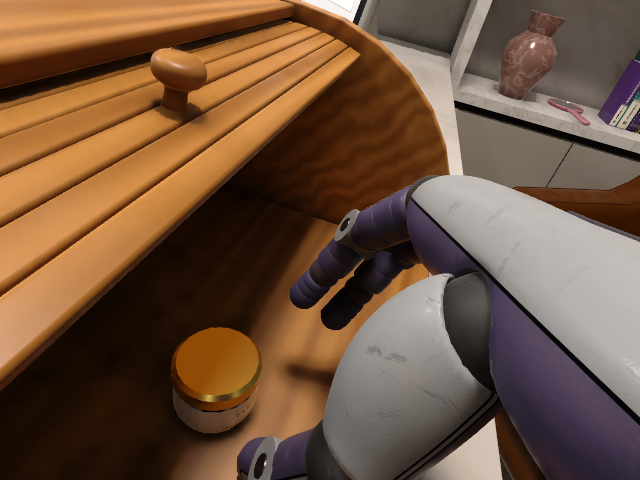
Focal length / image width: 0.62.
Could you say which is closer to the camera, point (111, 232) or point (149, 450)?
point (111, 232)

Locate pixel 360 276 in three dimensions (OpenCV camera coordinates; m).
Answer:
(0.020, 0.018, 0.198)

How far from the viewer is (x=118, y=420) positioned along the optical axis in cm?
19.6

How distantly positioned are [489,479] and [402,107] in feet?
0.82

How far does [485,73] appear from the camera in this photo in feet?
4.77

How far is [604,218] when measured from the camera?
0.88 meters

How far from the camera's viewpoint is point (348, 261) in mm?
183

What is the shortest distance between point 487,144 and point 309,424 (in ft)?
4.13

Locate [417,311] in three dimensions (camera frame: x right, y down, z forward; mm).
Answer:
(20, 15, 82)

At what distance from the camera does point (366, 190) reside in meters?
0.35

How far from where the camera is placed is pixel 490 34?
1386mm

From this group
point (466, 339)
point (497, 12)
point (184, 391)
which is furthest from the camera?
point (497, 12)

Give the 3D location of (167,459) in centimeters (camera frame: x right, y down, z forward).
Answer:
(-7.1, 10.2, 18.7)

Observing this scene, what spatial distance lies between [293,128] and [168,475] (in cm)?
25.8

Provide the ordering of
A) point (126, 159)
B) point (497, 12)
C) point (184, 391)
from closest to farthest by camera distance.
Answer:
point (126, 159) → point (184, 391) → point (497, 12)

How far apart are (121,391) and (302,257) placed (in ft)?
0.53

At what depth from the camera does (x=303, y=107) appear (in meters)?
0.17

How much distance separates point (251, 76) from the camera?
6.72 inches

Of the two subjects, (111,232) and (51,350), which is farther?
(51,350)

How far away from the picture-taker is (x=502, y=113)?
1214 mm

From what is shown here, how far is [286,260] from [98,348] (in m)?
0.14

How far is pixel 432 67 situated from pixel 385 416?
1.25m

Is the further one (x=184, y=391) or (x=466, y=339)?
(x=184, y=391)
